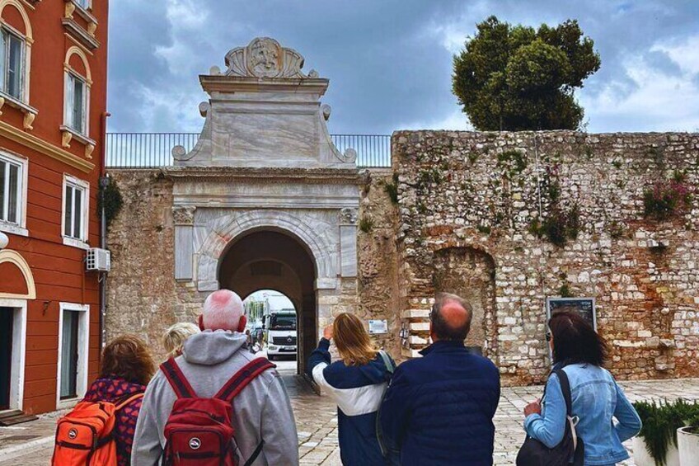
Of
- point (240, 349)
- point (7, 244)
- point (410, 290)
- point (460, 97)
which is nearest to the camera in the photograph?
point (240, 349)

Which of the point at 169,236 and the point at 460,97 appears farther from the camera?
the point at 460,97

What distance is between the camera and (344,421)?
423 centimetres

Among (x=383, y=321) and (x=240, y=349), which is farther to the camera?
(x=383, y=321)

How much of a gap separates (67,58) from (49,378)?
5874 millimetres

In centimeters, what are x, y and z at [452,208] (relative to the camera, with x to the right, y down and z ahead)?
(215, -51, 1435)

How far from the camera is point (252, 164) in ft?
46.3

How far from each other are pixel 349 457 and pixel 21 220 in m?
9.18

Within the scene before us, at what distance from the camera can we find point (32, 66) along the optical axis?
38.8ft

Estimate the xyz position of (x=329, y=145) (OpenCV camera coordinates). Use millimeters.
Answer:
(-420, -1818, 14383)

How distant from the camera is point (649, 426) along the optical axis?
6.20 m

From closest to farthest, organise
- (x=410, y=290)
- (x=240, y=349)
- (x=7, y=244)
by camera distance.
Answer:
(x=240, y=349), (x=7, y=244), (x=410, y=290)

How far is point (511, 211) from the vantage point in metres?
14.5

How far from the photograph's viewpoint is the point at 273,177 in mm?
14086

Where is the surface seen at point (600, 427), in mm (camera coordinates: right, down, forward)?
(1327, 1028, 3654)

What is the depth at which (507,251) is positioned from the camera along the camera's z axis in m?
14.3

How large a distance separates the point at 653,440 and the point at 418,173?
889 cm

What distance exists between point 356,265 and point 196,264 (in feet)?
10.7

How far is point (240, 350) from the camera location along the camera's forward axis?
3225mm

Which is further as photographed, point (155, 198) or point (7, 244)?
point (155, 198)

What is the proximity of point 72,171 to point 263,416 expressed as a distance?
1120 cm

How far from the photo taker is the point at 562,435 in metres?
3.52

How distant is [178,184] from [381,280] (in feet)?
15.1
